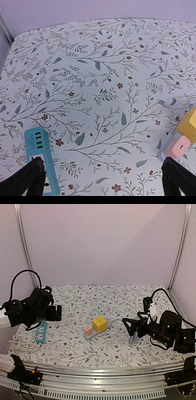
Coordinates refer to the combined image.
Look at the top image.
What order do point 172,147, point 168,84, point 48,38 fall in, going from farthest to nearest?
point 48,38 → point 168,84 → point 172,147

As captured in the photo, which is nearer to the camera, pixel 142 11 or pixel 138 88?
pixel 138 88

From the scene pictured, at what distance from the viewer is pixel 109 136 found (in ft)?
1.004

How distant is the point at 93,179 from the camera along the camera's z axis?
10.40 inches

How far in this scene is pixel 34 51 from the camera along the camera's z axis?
1.447 ft

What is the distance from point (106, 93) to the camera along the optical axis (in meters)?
0.354

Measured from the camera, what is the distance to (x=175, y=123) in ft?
1.012

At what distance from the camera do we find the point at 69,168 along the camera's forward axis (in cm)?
27.6

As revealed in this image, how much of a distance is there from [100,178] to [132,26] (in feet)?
1.698

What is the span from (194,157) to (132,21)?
0.523 m

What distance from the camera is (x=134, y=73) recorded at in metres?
0.378

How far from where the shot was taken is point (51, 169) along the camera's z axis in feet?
0.844

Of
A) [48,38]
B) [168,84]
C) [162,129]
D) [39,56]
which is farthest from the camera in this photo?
[48,38]

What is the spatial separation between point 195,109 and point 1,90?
0.531 metres

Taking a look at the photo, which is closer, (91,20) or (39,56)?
(39,56)

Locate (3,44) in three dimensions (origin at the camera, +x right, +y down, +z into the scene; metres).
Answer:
(-0.406, -0.227, 0.475)

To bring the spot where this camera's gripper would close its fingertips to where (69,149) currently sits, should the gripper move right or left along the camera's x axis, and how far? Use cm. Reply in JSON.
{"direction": "left", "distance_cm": 6.9}

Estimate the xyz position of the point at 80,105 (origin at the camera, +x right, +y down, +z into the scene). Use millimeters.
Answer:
(-43, 19, 343)

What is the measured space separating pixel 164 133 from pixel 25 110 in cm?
36.3

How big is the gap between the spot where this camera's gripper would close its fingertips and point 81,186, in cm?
21.9

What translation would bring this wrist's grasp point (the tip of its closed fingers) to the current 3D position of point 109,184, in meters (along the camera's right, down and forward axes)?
(0.019, 0.134, 0.164)

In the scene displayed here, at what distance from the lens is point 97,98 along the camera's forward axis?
13.78 inches

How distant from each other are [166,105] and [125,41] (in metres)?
0.255

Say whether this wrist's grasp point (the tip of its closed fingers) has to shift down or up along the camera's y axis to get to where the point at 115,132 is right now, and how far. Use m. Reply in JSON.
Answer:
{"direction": "down", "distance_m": 0.027}

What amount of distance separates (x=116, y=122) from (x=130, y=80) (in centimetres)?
12.4

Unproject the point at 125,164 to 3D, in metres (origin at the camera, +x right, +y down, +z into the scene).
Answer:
(0.059, 0.144, 0.276)
